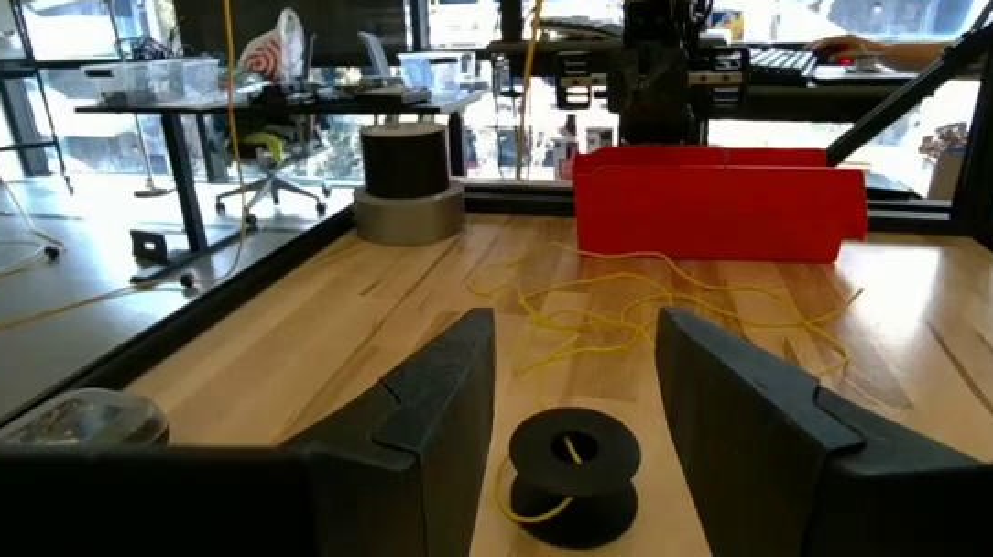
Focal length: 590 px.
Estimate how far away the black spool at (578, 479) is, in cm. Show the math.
True size ≈ 5.6 cm
Edges: (515, 479), (631, 479)
Apparent size = 631 - 515 = 116 px
Depth = focal length * true size / apparent size = 590 * 5.6 / 116 = 28.5 cm
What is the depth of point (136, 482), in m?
0.03
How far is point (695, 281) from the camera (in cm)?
60.7
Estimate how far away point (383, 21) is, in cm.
309.6
